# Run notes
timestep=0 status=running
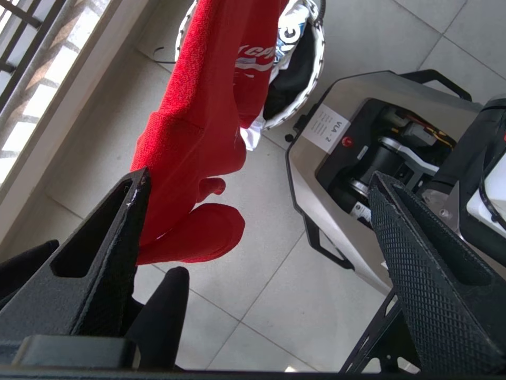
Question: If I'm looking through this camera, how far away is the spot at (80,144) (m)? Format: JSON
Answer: {"value_m": 1.22}

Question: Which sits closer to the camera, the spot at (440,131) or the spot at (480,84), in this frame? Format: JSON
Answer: {"value": "spot at (440,131)"}

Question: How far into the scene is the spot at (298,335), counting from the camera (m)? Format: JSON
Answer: {"value_m": 1.32}

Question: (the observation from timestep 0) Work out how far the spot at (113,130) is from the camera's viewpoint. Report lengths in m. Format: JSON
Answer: {"value_m": 1.22}

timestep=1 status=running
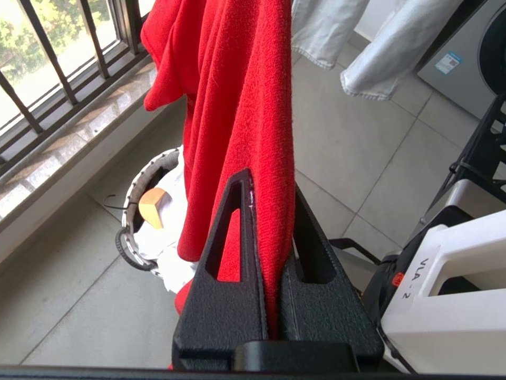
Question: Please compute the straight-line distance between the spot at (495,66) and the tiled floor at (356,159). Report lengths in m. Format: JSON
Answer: {"value_m": 0.62}

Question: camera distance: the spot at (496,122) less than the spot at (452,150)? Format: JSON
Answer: {"value": true}

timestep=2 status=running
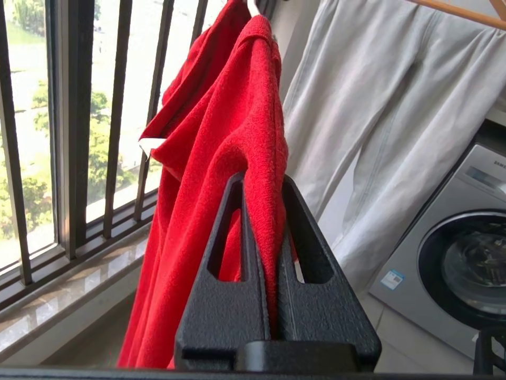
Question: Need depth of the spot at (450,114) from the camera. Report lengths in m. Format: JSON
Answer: {"value_m": 0.65}

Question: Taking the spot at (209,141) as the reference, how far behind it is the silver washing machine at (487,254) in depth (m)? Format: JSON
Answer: {"value_m": 1.33}

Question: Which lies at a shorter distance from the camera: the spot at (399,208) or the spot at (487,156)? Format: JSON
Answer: {"value": "spot at (399,208)"}

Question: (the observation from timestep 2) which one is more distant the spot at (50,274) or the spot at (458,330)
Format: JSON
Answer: {"value": "spot at (458,330)"}

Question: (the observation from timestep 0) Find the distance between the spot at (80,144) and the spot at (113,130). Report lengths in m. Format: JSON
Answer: {"value_m": 0.14}

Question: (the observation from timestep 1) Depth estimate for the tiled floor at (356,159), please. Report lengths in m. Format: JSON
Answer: {"value_m": 1.58}

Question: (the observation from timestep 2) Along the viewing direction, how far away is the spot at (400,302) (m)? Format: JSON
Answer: {"value_m": 1.57}

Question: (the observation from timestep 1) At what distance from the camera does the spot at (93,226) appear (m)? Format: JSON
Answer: {"value_m": 1.23}

